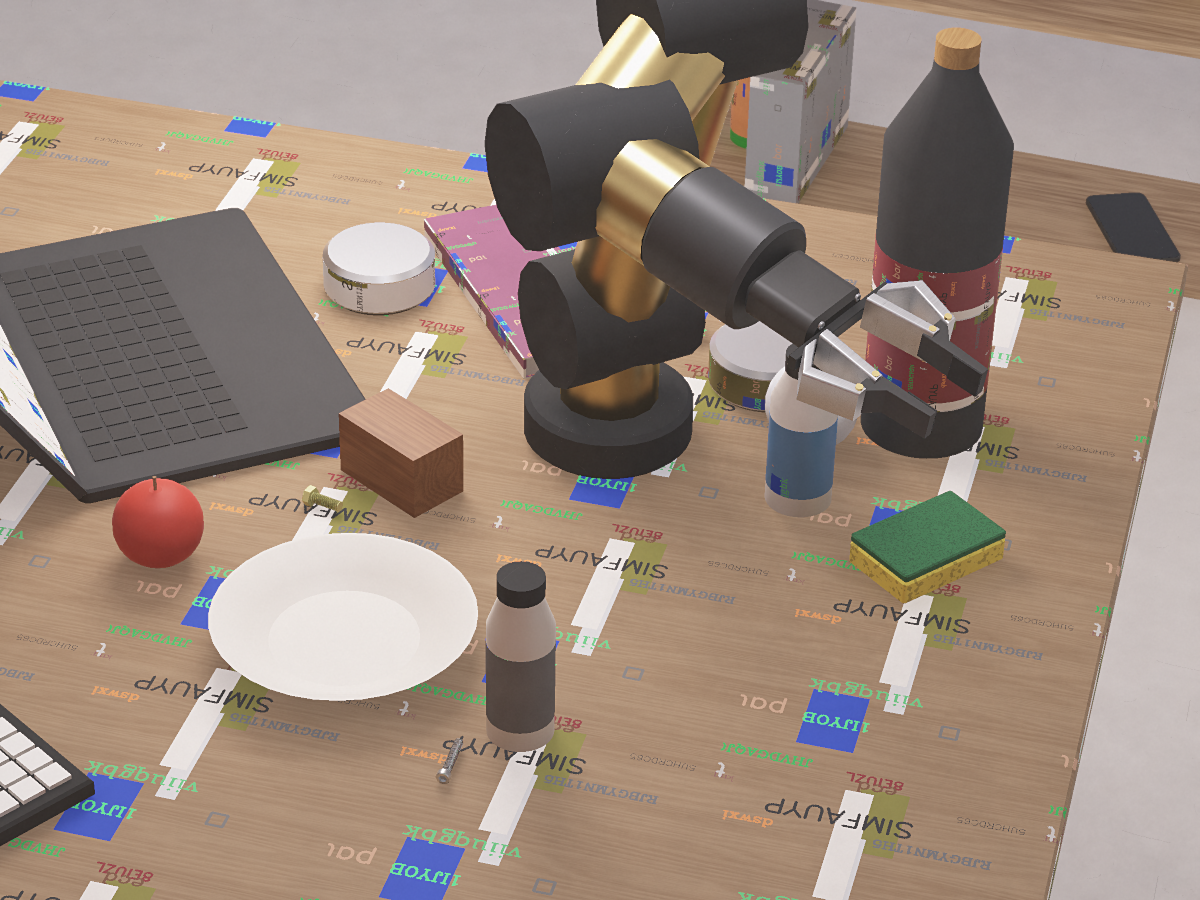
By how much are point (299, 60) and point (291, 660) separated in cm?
205.2

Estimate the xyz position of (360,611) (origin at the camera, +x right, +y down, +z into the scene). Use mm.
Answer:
(-157, 106, 2030)

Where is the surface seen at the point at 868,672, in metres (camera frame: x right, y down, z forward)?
(0.173, 0.144, 1.995)

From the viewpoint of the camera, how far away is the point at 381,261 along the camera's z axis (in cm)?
232.5

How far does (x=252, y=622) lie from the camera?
6.595 ft

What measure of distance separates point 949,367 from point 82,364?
0.742m

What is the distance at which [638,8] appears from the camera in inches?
73.78

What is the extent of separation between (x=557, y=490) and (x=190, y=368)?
0.971 feet

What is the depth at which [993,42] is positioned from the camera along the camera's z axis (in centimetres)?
400.7

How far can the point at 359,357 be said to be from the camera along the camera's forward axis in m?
2.282

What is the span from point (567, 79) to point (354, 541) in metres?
1.919

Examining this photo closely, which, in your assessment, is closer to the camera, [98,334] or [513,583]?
[513,583]

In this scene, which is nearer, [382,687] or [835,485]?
[382,687]

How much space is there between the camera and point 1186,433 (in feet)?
10.800

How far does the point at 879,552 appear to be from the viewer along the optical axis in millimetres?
2059

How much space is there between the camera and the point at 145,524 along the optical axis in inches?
80.08

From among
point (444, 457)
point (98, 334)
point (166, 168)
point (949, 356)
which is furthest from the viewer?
point (166, 168)
